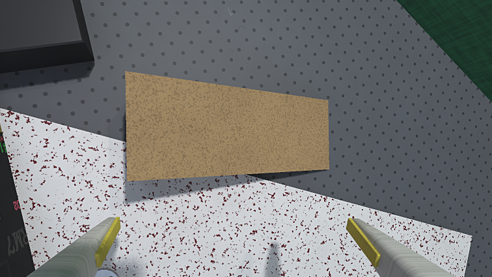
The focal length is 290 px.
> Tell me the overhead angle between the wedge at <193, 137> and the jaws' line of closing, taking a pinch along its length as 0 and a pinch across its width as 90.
approximately 2 degrees
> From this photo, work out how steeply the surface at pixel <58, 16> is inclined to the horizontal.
approximately 0 degrees
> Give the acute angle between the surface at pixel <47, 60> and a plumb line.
approximately 0 degrees
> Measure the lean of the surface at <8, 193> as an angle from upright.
approximately 0 degrees
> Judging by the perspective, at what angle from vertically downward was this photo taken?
approximately 19 degrees
